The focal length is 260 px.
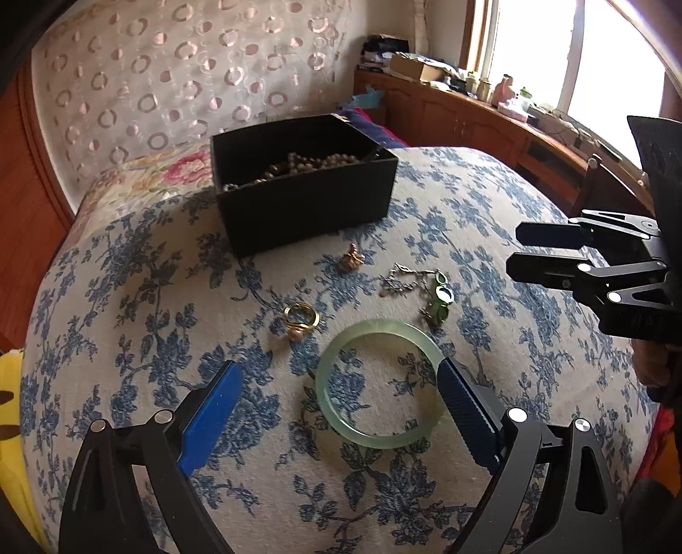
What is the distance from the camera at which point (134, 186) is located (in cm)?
76.7

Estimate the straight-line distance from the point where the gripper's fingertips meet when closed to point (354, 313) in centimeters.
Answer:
3.4

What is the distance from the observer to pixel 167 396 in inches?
4.55

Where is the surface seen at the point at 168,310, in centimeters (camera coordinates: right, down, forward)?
(-11.6, 1.3, 14.9)

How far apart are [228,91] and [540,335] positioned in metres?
2.07

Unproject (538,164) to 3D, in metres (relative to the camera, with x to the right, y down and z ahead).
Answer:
(0.910, -0.577, 0.842)

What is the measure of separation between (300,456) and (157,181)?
1.11 m

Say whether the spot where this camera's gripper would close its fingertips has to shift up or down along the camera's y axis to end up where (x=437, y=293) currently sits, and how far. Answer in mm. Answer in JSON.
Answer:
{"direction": "up", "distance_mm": 33}

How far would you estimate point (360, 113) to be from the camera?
1.18 metres

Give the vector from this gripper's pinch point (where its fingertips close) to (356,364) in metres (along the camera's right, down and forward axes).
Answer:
(0.009, 0.005, 0.007)

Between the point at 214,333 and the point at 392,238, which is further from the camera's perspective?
the point at 392,238

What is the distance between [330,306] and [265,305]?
40mm

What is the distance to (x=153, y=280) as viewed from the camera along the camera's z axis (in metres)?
0.16

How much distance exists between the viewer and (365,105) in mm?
1454

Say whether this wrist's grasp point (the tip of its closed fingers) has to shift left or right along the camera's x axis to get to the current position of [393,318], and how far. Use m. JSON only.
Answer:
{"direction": "right", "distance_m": 0.032}

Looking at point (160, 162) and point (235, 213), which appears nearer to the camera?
point (235, 213)

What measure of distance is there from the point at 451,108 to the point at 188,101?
5.569 feet

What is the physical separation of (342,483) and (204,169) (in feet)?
3.44

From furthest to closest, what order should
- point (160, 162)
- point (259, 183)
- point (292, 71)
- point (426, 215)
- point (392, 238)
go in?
point (292, 71) → point (160, 162) → point (426, 215) → point (392, 238) → point (259, 183)

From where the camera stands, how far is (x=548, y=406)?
11.8cm

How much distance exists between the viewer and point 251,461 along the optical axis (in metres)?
0.10

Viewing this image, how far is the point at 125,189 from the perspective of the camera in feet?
2.44

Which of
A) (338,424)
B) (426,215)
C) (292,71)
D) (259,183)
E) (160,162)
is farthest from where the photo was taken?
(292,71)

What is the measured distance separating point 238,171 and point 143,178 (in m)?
1.00

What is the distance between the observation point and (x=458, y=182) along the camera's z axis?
0.27m

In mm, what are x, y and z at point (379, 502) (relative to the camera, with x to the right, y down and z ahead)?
(18, 100, 93)

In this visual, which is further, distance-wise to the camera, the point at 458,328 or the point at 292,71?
the point at 292,71
